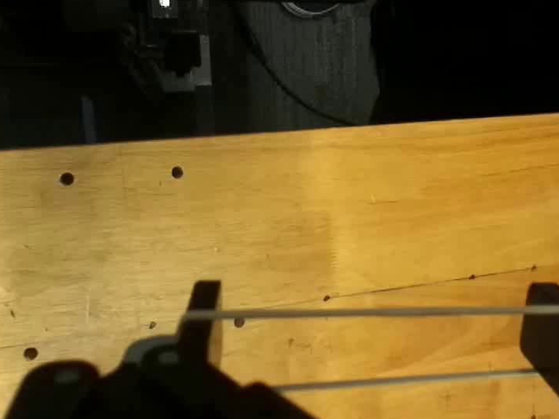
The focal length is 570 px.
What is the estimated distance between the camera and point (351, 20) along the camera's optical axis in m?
1.331

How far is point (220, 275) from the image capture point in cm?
44.9

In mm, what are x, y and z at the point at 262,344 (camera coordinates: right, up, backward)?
(-14, -112, -468)

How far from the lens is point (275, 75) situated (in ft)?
4.230

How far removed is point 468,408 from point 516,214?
0.616 ft

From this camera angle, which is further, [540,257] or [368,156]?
[540,257]

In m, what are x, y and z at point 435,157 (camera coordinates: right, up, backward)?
(0.133, 0.044, -0.491)

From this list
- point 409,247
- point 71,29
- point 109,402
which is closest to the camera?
point 109,402

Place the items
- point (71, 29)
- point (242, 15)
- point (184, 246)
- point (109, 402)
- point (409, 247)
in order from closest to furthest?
point (109, 402), point (184, 246), point (409, 247), point (71, 29), point (242, 15)

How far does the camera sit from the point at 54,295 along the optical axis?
0.414 m

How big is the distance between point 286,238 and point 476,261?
0.596 feet

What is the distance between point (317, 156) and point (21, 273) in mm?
240

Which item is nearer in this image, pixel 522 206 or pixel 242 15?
pixel 522 206

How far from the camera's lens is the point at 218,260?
0.447 meters

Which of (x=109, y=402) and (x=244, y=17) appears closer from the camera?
(x=109, y=402)

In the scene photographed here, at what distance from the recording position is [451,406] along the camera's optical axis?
53.3 centimetres

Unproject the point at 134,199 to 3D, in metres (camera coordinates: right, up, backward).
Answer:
(-0.108, 0.007, -0.422)

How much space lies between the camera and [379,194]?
48.0cm

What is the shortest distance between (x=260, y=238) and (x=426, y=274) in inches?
6.15

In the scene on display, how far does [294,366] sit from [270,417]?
0.402 m

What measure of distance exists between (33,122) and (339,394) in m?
0.923

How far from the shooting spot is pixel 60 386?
0.102 m

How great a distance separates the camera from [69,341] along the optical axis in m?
0.422
